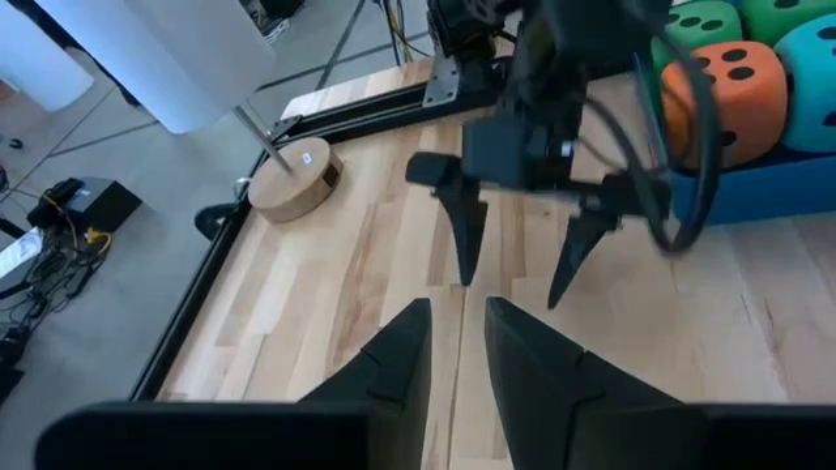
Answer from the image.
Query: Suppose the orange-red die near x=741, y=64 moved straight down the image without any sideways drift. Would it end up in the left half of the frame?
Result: No.
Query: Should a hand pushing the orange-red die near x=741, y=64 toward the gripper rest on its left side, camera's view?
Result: No.
